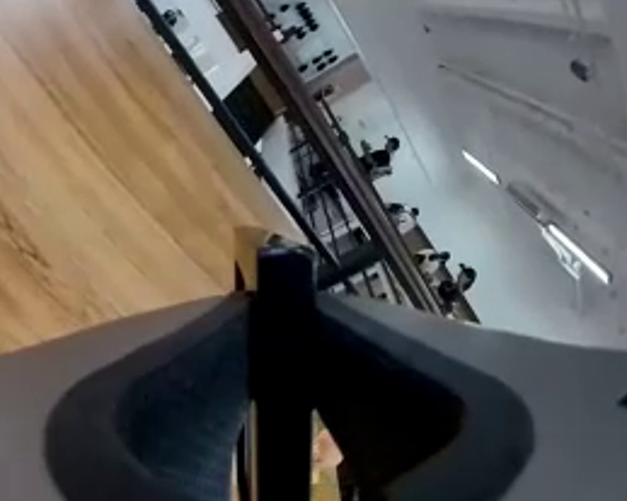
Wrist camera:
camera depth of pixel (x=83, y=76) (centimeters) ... 38.9
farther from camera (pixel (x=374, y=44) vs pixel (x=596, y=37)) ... pixel (x=374, y=44)
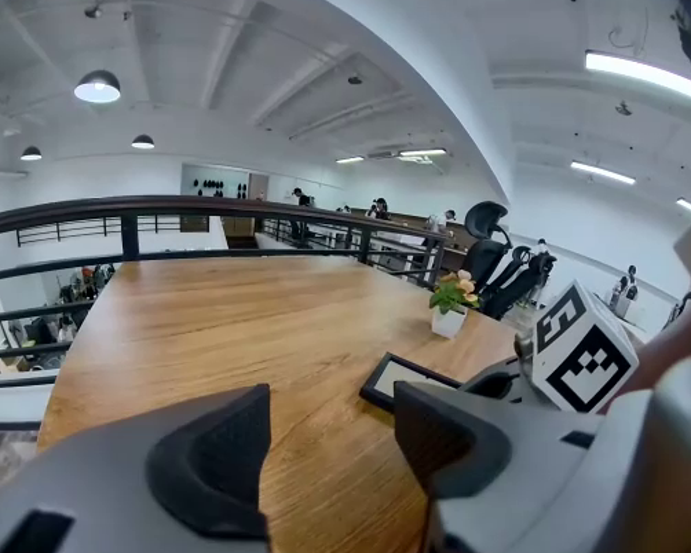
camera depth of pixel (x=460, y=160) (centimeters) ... 453.8
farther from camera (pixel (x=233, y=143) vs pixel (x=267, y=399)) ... pixel (x=233, y=143)
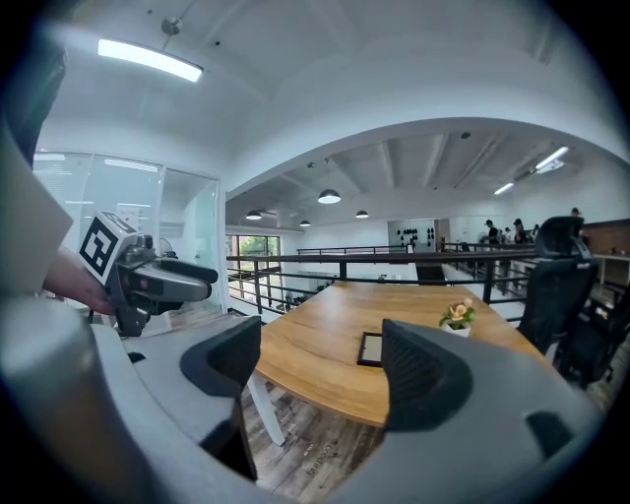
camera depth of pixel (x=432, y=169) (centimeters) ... 346.0
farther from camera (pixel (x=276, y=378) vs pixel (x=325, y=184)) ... pixel (x=325, y=184)
